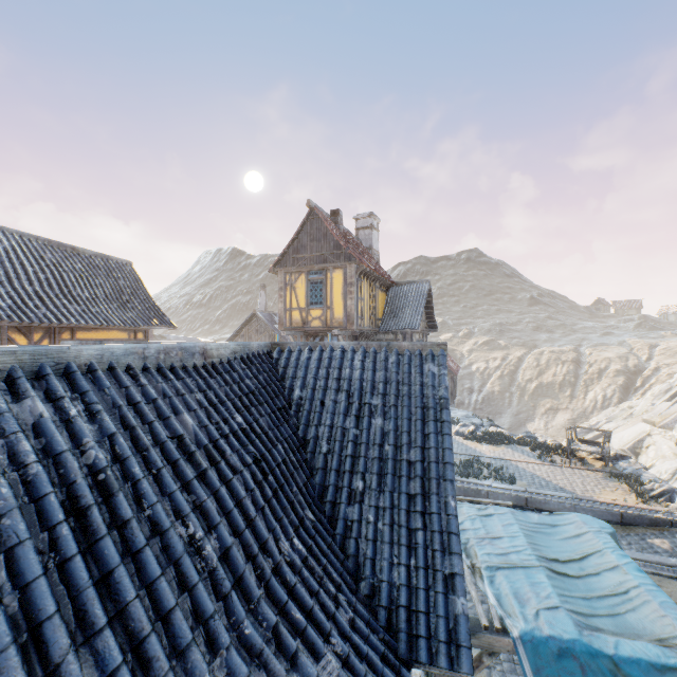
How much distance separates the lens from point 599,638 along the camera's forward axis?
3895 mm

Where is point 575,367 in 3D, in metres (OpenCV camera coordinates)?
(41.63, 5.10, 59.34)

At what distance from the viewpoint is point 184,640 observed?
202 centimetres

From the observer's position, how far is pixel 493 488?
1465cm

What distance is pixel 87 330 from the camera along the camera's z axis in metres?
11.3

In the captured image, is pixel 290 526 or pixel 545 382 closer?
pixel 290 526

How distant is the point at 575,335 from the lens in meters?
77.9

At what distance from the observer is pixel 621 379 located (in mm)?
52031

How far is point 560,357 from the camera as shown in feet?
207

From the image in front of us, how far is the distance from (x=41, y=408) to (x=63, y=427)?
0.60 feet

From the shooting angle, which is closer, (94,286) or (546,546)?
(546,546)

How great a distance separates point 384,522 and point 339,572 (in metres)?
0.78

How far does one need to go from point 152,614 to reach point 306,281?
49.5ft

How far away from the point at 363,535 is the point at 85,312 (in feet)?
38.0

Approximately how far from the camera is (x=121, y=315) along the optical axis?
41.1ft

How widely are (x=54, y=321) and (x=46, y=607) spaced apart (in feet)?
35.0

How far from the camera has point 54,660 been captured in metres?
1.55

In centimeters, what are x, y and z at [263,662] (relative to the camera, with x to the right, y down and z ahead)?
(-51, 222, 232)

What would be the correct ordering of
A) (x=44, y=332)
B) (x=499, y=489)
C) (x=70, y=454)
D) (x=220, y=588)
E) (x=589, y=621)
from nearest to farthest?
(x=70, y=454) → (x=220, y=588) → (x=589, y=621) → (x=44, y=332) → (x=499, y=489)

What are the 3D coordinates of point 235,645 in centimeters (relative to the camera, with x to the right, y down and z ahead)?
(-70, 209, 230)

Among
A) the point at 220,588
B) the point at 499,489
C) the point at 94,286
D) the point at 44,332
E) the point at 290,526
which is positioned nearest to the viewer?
the point at 220,588

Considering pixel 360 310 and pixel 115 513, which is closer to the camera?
pixel 115 513

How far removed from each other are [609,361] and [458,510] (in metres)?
67.2
